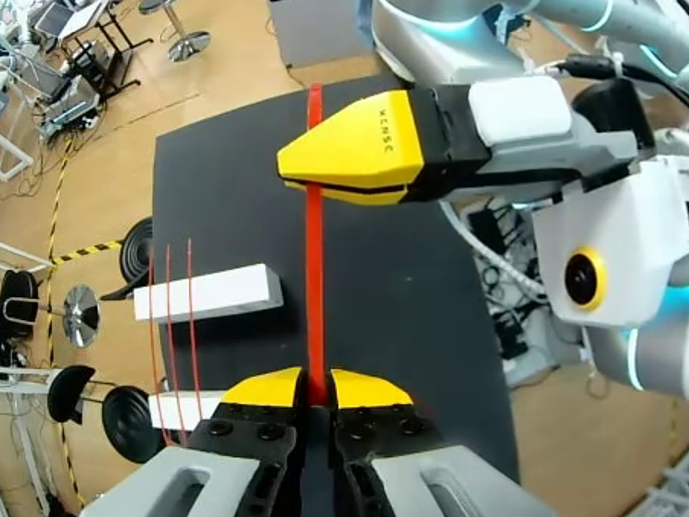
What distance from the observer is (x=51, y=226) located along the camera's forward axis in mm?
1581

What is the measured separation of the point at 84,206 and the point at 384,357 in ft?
6.908

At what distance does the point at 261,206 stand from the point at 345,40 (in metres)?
1.470

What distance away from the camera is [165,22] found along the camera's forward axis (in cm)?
207.4

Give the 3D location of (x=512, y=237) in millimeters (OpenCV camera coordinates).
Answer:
(729, -79, 1259)

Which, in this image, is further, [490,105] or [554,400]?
[554,400]

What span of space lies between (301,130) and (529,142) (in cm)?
72.1

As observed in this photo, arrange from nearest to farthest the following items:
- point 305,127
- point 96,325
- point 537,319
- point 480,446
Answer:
point 480,446, point 305,127, point 537,319, point 96,325

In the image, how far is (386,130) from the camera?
91mm

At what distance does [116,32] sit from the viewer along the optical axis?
210.6 centimetres

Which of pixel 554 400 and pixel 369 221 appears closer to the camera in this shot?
pixel 369 221

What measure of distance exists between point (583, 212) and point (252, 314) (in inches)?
23.81

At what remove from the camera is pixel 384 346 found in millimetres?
602

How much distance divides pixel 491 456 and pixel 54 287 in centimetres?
239.3

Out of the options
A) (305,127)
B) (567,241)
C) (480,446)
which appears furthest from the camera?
(305,127)

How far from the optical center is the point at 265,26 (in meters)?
1.901

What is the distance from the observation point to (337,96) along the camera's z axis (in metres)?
0.746

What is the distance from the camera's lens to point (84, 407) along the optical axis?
50.57 inches

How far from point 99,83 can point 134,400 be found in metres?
2.438

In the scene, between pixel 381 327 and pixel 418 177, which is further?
pixel 381 327

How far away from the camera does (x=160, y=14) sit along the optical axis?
2129 millimetres

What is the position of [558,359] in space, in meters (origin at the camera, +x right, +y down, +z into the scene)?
(0.910, 0.442, 1.104)

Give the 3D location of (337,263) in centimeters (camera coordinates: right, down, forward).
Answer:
(-1.4, 0.9, 64.6)
